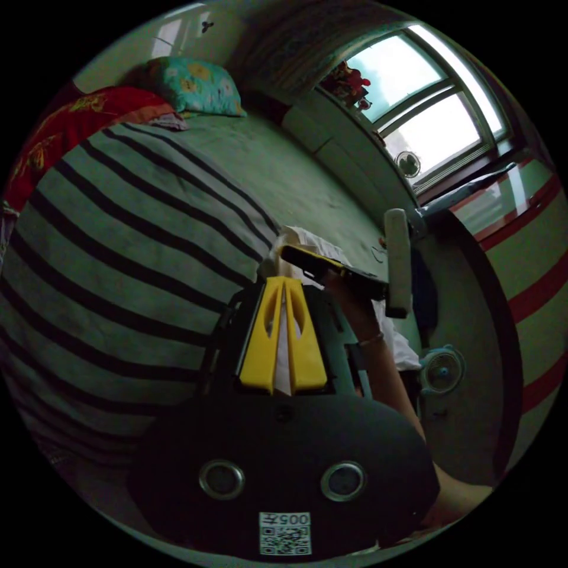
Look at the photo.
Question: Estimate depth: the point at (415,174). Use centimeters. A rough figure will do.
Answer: around 106 cm

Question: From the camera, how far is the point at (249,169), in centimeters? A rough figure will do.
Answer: around 43 cm

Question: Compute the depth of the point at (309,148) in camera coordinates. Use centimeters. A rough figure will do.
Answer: around 102 cm

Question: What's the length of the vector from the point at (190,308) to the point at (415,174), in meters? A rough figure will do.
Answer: around 1.93 m

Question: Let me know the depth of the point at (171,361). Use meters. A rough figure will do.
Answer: around 0.11 m

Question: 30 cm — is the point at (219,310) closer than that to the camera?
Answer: yep

